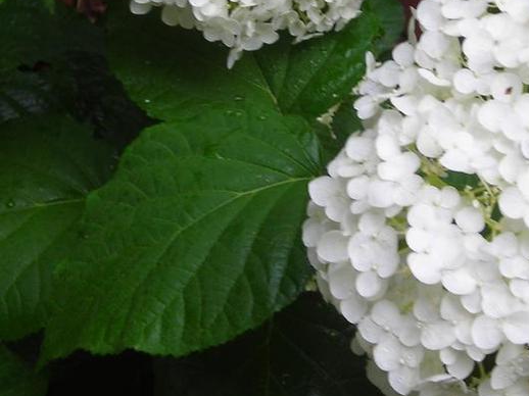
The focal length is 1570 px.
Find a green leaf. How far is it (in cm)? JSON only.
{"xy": [189, 238], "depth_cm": 87.5}
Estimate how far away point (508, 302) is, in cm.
76.2
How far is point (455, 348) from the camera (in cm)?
76.7
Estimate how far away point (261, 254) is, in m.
0.86
